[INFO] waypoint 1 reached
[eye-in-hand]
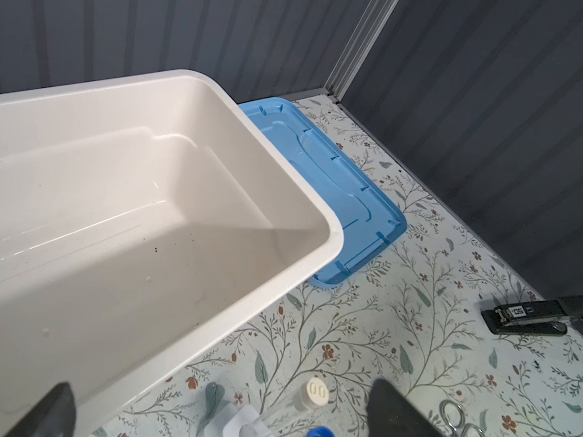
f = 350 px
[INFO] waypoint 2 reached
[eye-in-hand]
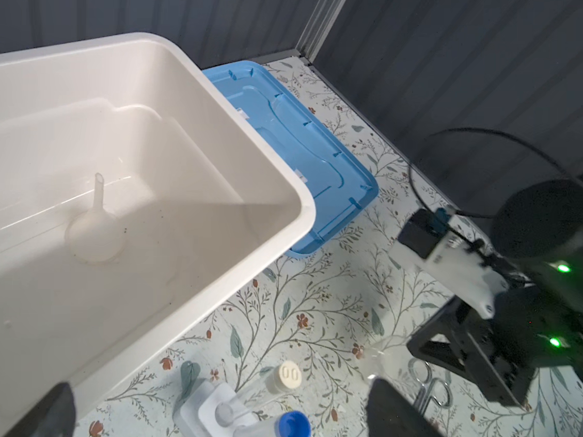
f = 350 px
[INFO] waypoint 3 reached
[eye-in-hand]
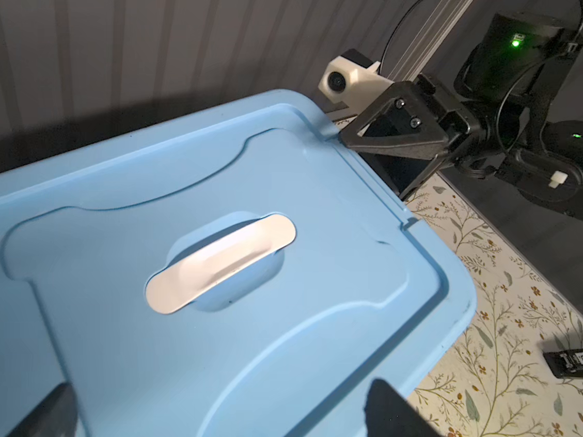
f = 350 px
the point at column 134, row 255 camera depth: 210 mm
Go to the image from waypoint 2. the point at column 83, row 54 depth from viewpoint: 259 mm
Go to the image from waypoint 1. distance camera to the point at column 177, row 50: 496 mm
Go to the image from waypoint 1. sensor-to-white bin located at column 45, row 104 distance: 248 mm
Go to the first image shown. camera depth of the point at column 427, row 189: 781 mm
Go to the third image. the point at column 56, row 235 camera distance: 194 mm
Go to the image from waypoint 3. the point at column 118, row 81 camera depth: 374 mm
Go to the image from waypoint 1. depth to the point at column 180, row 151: 393 mm
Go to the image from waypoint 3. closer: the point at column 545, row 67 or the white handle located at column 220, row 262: the white handle located at column 220, row 262
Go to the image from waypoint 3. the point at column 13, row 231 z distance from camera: 185 mm
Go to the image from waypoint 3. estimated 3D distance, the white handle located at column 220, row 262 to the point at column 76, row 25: 267 mm
